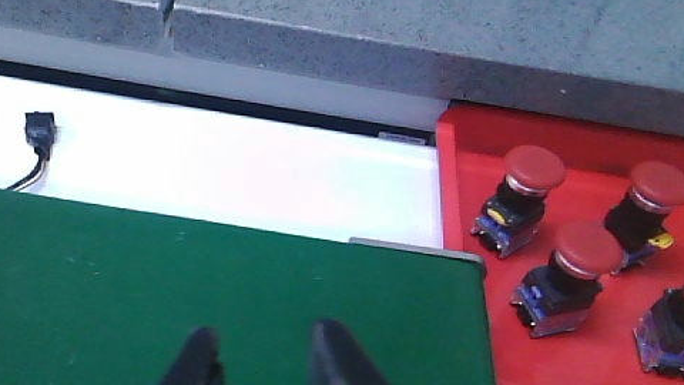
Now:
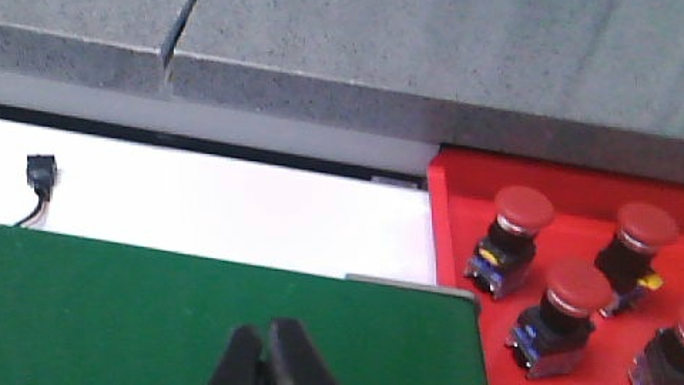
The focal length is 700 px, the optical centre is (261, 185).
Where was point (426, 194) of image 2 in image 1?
[434, 151]
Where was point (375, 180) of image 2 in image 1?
[382, 136]
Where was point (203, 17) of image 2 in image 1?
out of view
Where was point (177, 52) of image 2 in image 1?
[177, 6]
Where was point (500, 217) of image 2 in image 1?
[510, 177]
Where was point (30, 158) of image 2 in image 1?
[28, 116]
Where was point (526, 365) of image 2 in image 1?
[530, 324]
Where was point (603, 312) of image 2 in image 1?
[611, 272]
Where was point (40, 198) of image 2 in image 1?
[39, 157]
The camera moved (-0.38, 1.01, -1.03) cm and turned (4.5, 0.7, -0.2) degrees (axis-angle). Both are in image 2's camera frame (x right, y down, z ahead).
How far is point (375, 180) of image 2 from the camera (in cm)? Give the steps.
Same point in image 1: (382, 136)
Lens distortion: small
Corrected for the turn = (382, 136) rotated by (-4.5, -0.7, 0.2) degrees = (373, 192)
Parallax in y = 192 - 180 = 12 px
Pixels from centre = 192 - 185 = 7 px
Depth = (focal length * move down - pixels from centre * move ahead) / parallax = (700 * 1.01 - 7 * (-1.03)) / 12 = (707 - (-7.21)) / 12 = 714.21 / 12 = 59.5 cm
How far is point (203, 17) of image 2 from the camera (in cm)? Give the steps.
Same point in image 1: out of view, so can't triangulate
Depth by eye: about 56.4 cm
